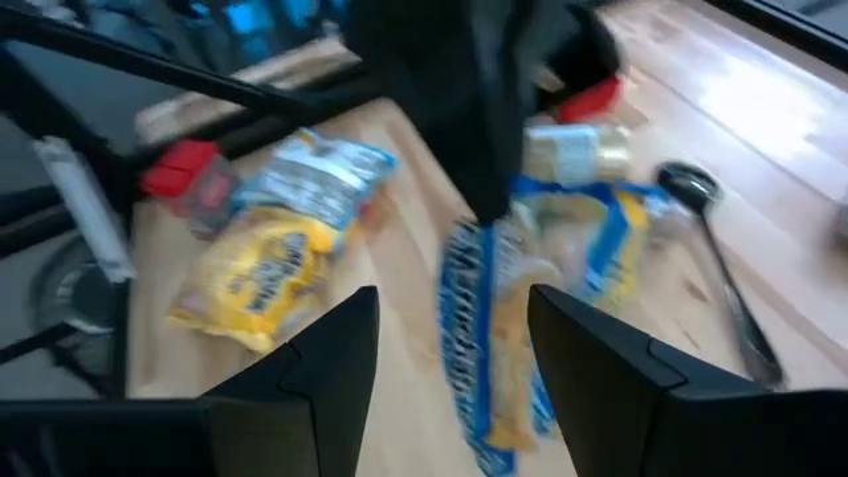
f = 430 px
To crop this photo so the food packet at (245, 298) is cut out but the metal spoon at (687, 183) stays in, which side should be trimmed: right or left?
left
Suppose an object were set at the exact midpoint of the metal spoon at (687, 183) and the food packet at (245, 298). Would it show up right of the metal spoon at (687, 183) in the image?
no
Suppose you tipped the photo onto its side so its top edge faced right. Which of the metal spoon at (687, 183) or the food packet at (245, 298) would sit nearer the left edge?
the food packet
